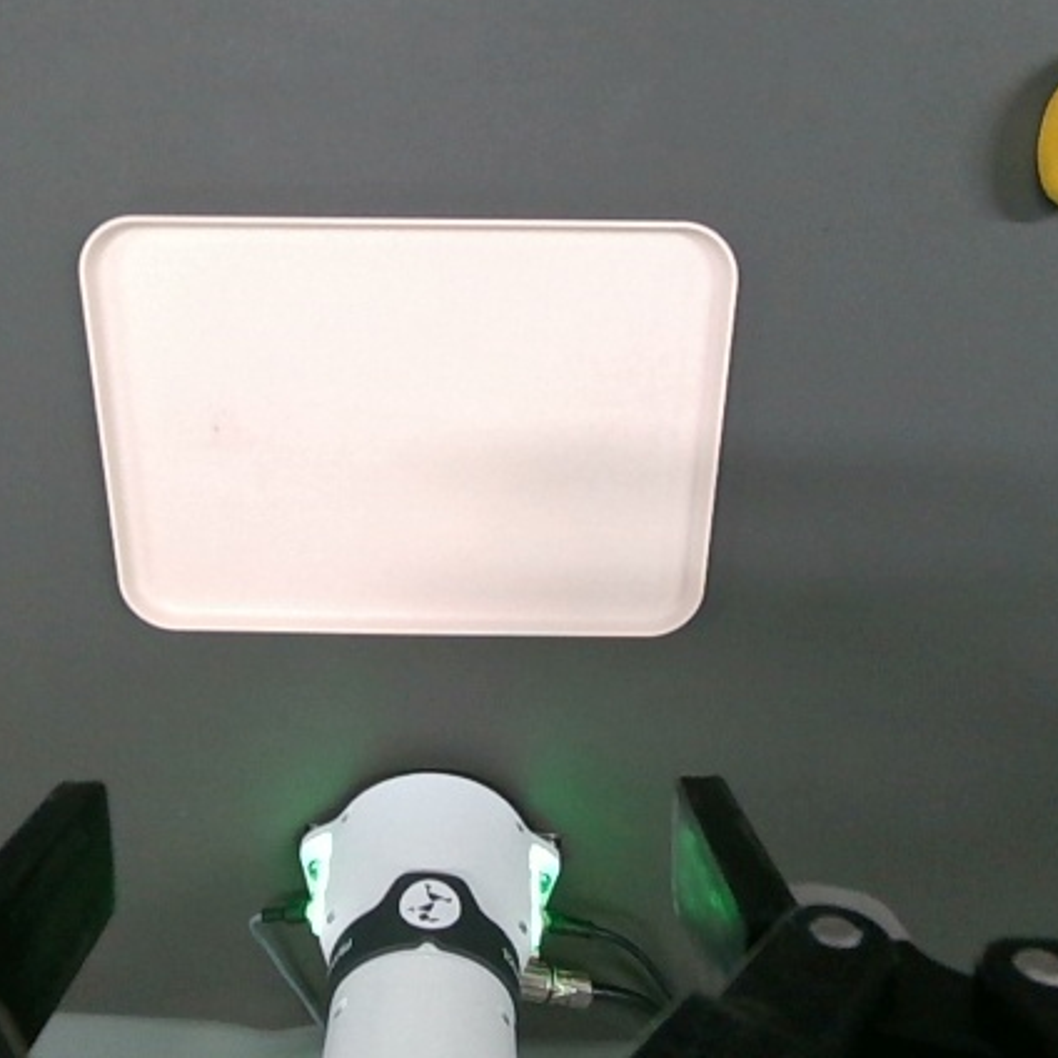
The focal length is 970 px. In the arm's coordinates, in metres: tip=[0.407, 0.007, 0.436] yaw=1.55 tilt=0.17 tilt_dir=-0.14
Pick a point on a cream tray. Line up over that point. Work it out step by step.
Cream tray: at (412, 427)
Where the gripper would land: (444, 322)
Gap right in the picture ≈ -0.020 m
Gap up in the picture ≈ -0.064 m
Picture right, in the arm's axes = (cos(yaw), sin(yaw)) = (cos(1.55), sin(1.55)) = (0.021, 1.000)
Picture up, in the arm's axes = (-sin(yaw), cos(yaw)) = (-1.000, 0.021)
Move = gap right × picture right + gap up × picture up = -0.020 × (0.021, 1.000) + (-0.064) × (-1.000, 0.021) = (0.064, -0.021) m
Target = tip + move = (0.407, 0.007) + (0.064, -0.021) = (0.471, -0.014) m
Distance to move = √(0.064² + (-0.021)²) = 0.067 m
Lined up before the move (within 0.02 m)? 0.067 ≥ 0.02, so no
